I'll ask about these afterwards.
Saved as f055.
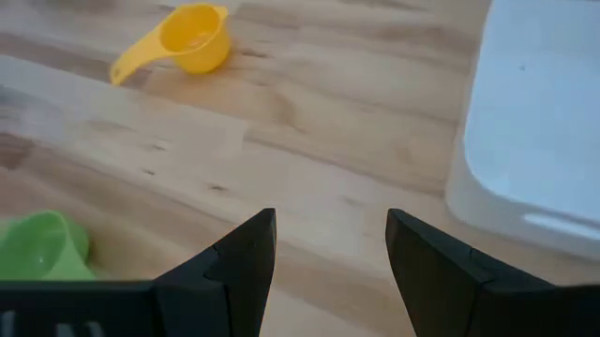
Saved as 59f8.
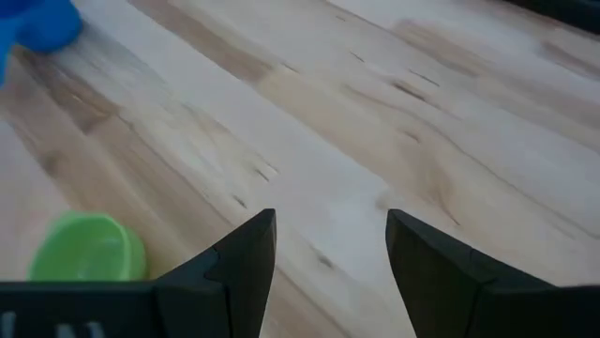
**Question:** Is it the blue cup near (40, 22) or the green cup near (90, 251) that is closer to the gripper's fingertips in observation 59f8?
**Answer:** the green cup

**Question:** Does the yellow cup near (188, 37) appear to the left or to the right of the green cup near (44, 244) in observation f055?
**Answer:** right

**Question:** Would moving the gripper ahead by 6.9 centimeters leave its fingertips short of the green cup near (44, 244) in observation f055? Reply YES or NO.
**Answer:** YES

